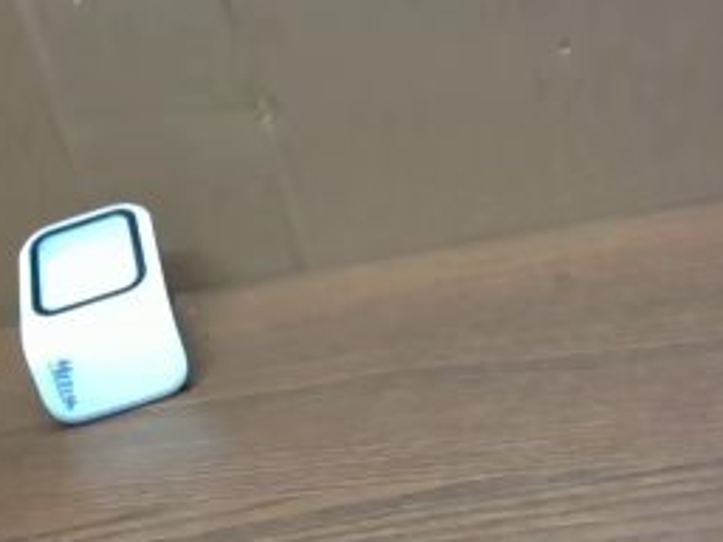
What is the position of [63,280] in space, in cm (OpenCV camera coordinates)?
(-18.2, 0.6, 54.2)

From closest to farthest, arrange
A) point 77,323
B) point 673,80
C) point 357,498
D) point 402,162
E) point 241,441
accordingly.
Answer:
point 357,498 → point 241,441 → point 77,323 → point 673,80 → point 402,162

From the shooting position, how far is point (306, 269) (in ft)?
2.163

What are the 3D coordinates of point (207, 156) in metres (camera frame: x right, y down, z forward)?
(-0.108, -0.079, 0.632)

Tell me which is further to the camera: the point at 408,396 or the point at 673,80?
the point at 673,80

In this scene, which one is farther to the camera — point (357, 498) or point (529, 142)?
point (529, 142)

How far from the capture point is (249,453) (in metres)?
0.460

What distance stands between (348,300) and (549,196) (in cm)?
14.6

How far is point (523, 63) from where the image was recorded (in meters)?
0.581

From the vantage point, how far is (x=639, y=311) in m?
0.501

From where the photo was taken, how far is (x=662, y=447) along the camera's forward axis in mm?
398

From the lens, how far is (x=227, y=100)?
613 millimetres

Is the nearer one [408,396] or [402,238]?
[408,396]

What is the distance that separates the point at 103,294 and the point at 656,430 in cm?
30.8

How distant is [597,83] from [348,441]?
0.278 m

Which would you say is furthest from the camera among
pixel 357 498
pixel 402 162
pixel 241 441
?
pixel 402 162

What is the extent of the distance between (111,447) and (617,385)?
0.267 meters

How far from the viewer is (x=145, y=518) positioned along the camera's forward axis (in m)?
0.431

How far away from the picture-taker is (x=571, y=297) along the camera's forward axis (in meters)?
0.534

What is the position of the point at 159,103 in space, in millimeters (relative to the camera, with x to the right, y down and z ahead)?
(-139, -115, 620)

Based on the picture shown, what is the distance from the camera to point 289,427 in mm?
475

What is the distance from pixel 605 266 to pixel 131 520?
1.011 feet

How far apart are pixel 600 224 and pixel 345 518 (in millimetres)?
298
